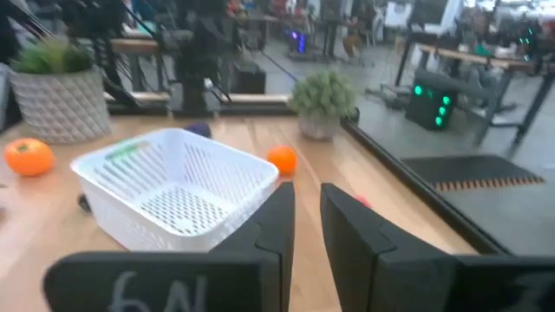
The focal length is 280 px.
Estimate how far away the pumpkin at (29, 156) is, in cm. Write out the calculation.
Physical size ≈ 5.5 cm
Edge pixels: (29, 139), (29, 175)
Size in the image = 175 - 139 = 36 px
Depth = focal length × physical size / size in the image = 280 × 5.5 / 36 = 42.8 cm
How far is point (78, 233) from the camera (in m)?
0.328
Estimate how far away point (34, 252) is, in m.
0.298
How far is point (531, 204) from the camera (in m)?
2.111
